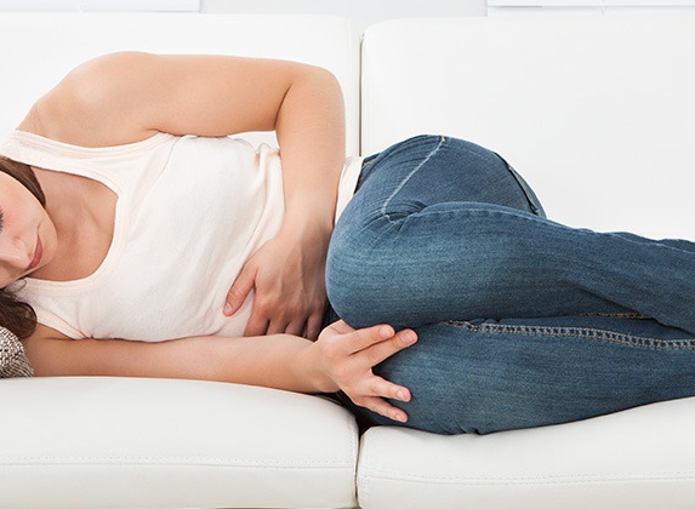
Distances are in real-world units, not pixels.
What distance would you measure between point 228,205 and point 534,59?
0.63 m

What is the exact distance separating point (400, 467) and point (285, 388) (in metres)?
0.26

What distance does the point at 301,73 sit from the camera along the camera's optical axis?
1742 millimetres

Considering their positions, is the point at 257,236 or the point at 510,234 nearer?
the point at 510,234

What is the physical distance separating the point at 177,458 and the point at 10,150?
1.92ft

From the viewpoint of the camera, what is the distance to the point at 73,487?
4.00 feet

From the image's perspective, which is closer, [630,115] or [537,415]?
[537,415]

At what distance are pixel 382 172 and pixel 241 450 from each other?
19.5 inches

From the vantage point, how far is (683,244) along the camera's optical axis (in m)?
1.28

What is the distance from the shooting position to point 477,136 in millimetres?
1858

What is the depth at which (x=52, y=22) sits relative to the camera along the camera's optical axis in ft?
6.38

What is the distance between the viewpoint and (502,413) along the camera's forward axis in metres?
1.25

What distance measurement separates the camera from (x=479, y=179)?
5.01 ft

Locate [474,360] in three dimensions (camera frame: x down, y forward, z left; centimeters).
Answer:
(12, 125, -14)

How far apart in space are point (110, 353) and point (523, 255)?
58 cm

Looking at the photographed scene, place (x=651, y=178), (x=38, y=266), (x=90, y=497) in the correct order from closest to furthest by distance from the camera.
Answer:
(x=90, y=497)
(x=38, y=266)
(x=651, y=178)

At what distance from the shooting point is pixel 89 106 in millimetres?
1607

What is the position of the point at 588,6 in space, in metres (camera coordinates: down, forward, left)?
(-0.55, 2.51, -0.53)

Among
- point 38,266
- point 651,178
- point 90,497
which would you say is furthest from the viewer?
point 651,178

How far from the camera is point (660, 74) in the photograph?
188cm

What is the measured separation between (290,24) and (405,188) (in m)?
0.63

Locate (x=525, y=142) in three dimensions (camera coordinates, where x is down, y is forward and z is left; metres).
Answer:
(-0.18, 1.85, -0.29)

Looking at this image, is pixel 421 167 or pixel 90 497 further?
pixel 421 167
